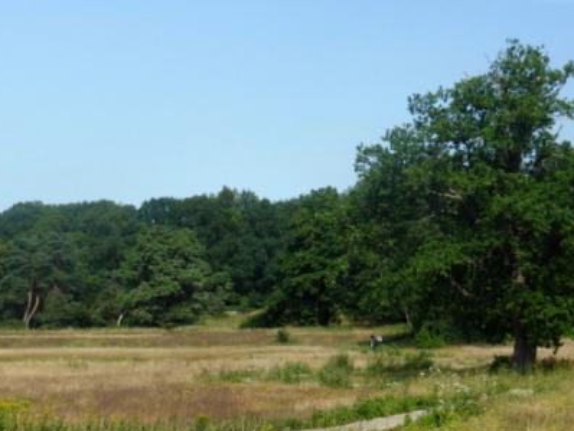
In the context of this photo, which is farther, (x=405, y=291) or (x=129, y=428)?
(x=405, y=291)

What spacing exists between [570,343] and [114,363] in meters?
27.8

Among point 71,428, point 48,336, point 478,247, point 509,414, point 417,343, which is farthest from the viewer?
point 48,336

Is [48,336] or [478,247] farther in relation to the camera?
[48,336]

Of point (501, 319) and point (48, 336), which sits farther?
point (48, 336)

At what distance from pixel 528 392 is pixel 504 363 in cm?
1170

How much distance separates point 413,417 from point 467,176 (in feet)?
46.5

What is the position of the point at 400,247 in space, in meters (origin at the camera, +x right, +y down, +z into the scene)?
(4.34, 1.22, 33.72)

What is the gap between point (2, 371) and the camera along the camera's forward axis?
3881cm

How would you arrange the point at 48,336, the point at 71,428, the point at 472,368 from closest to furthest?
the point at 71,428 < the point at 472,368 < the point at 48,336

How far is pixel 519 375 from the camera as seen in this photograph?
29.8 m

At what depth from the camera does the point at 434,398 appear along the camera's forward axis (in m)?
22.0

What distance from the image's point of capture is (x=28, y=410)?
51.5 feet

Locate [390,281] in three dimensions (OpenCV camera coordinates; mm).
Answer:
(3708, 2382, 31636)

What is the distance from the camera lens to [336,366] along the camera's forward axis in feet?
129

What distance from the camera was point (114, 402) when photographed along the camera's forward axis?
23.3 metres

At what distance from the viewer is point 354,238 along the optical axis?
33764mm

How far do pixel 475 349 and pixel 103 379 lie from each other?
30.6 metres

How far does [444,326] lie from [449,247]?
17.1ft

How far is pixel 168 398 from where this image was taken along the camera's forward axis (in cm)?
2452

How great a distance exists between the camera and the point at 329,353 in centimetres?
5279

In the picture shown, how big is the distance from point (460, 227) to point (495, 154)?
2974mm

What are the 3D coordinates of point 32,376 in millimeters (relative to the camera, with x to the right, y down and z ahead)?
(-9806, 6230, 34861)
